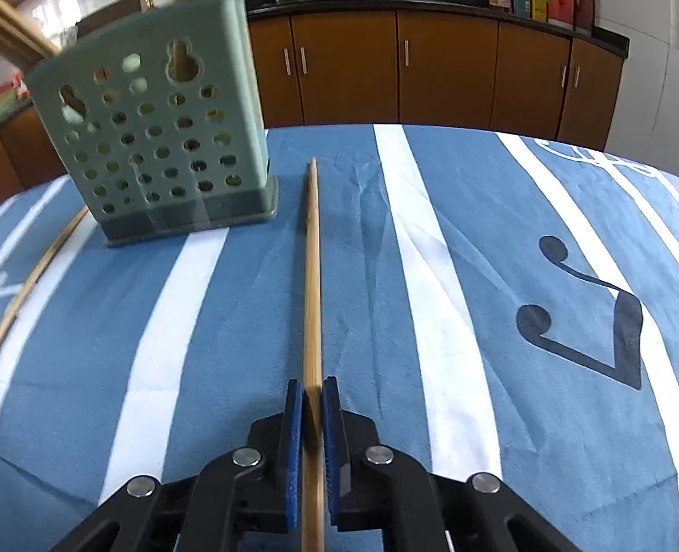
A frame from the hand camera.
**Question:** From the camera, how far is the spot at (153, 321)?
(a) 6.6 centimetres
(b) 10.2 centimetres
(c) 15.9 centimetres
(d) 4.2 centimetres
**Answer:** c

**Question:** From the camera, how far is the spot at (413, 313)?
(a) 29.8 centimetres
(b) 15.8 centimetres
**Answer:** b

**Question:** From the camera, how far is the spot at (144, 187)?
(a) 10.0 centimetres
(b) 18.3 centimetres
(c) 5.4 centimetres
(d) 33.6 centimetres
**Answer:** b

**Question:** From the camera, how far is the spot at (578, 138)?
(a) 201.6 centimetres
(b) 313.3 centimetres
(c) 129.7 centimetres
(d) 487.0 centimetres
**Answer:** c

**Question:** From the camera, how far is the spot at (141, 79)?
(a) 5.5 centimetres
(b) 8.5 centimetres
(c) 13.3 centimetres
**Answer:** c

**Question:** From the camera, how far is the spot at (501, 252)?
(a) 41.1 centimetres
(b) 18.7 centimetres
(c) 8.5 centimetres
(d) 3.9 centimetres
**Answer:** b

